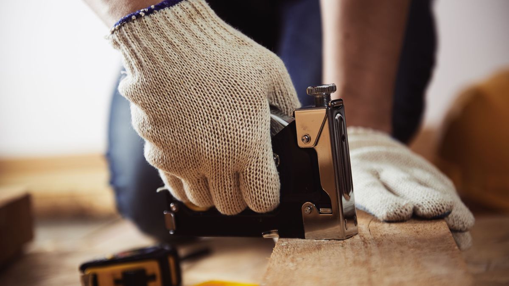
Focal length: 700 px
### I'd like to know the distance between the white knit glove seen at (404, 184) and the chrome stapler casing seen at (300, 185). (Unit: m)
0.090

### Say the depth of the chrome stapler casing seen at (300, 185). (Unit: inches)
20.3

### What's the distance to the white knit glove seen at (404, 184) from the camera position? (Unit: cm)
54.9

